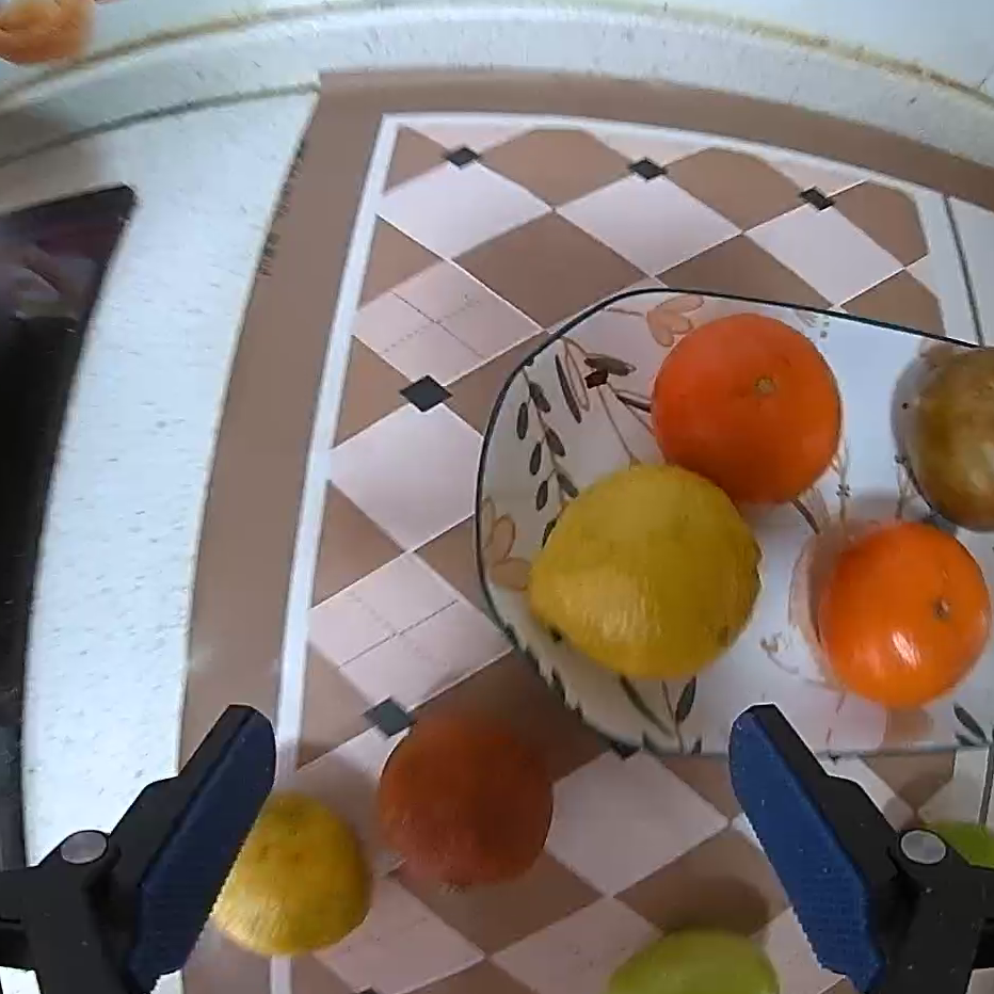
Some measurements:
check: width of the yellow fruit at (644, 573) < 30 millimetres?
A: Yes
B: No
B

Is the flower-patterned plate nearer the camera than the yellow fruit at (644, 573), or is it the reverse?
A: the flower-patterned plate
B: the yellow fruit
B

